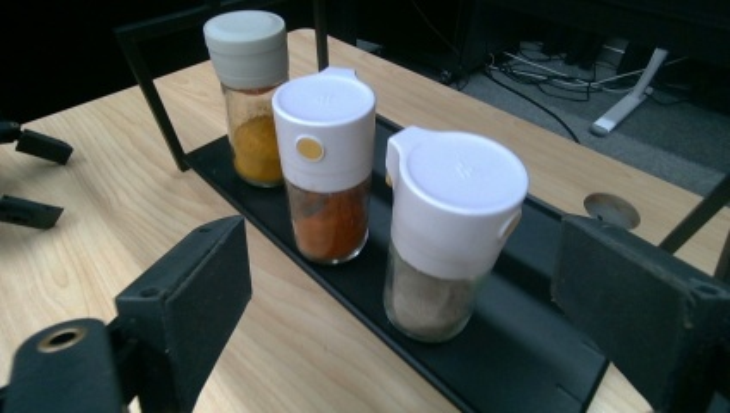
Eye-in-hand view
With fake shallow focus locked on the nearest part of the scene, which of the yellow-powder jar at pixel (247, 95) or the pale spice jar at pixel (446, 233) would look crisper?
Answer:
the pale spice jar
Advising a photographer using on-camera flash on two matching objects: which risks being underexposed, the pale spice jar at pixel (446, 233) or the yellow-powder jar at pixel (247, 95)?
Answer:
the yellow-powder jar
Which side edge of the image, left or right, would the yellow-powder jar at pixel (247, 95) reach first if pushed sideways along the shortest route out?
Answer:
left
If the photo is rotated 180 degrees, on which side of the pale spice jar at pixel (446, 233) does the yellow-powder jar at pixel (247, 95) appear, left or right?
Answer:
right
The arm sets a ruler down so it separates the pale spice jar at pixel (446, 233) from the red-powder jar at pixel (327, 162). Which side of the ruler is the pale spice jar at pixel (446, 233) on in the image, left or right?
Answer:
right
